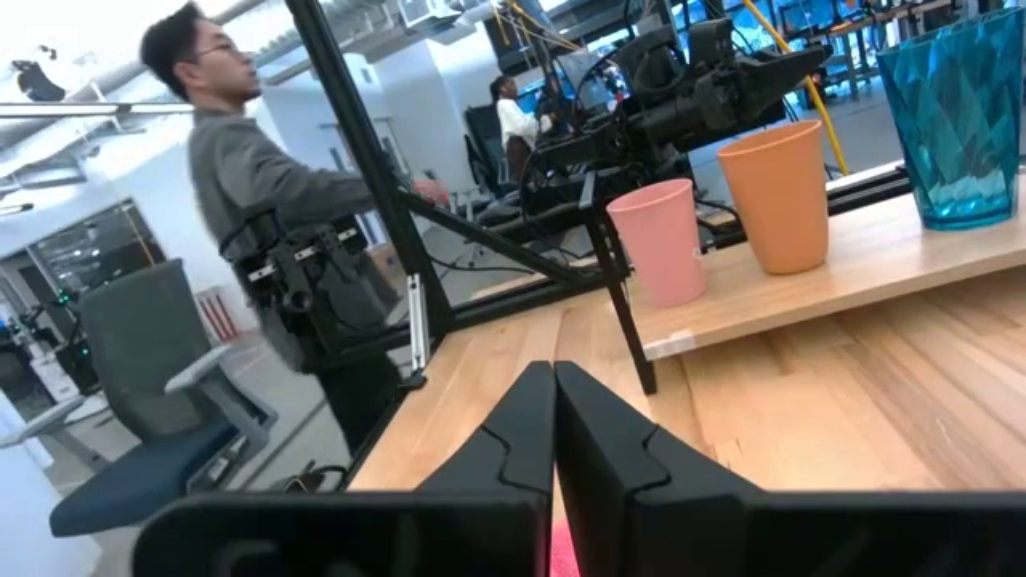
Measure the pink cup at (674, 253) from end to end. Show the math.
Physical size ≈ 12.3 cm
Endpoints: (645, 186), (693, 298)
Size in pixels = √((693 − 645)² + (298 − 186)²) = 122 px
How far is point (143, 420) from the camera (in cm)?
152.4
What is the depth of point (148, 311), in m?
1.568
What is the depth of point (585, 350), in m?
0.595
